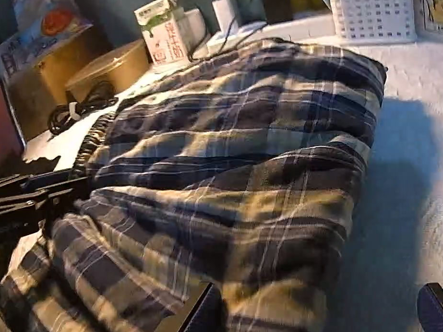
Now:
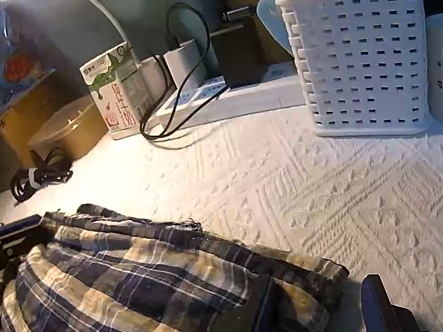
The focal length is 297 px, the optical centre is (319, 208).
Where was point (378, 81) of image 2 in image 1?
[384, 8]
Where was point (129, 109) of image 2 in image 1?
[180, 44]
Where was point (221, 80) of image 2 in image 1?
[258, 22]
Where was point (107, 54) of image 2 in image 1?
out of view
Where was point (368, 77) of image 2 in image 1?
[378, 6]
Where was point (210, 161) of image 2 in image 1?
hidden
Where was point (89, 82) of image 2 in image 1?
[143, 23]
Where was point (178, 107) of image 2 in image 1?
[229, 38]
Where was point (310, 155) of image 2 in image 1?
hidden
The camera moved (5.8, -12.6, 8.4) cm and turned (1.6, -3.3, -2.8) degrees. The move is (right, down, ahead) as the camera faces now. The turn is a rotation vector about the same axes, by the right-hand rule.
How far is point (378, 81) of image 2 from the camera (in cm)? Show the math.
In image 1: (384, 8)
Lens distortion: too large to triangulate
Depth ≈ 19.2 cm
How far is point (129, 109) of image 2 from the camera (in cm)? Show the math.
In image 1: (180, 44)
Lens distortion: too large to triangulate
Depth ≈ 30.3 cm
